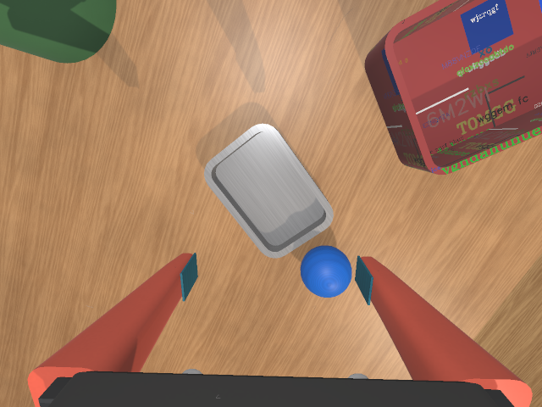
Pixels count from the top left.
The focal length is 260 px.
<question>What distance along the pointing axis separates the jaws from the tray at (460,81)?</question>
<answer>8.7 cm.</answer>
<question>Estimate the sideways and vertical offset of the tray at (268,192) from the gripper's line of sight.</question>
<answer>0.6 cm to the left, 1.5 cm up.</answer>
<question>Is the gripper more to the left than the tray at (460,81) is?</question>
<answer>Yes.</answer>
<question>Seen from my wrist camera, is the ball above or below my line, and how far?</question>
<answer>3.4 cm down.</answer>
